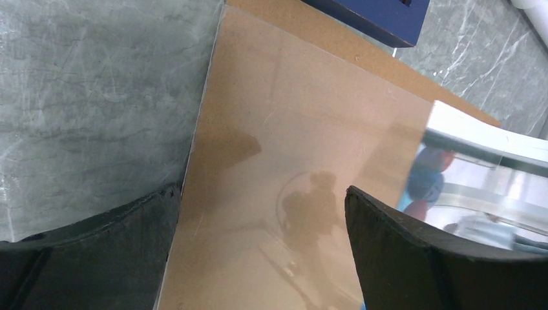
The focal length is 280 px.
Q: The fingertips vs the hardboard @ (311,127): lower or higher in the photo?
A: lower
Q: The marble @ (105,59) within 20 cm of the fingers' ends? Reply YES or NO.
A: YES
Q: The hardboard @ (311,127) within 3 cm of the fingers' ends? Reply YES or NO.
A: NO
